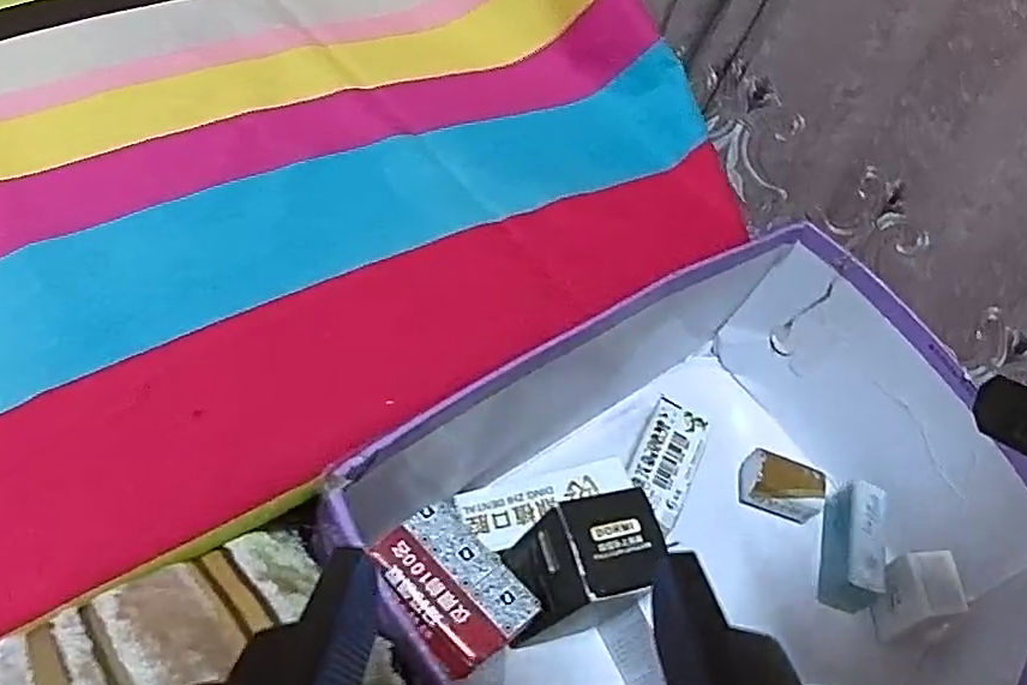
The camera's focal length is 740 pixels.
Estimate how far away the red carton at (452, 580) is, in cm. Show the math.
Physical span: about 5.9 cm
Edge pixels: (408, 518), (502, 650)
Apparent span = sqrt((502 - 408)^2 + (650 - 518)^2) = 162 px
Depth = focal length * physical span / apparent span = 740 * 5.9 / 162 = 27.0 cm
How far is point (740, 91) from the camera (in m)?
0.94
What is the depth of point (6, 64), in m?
0.28
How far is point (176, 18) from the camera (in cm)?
33.4
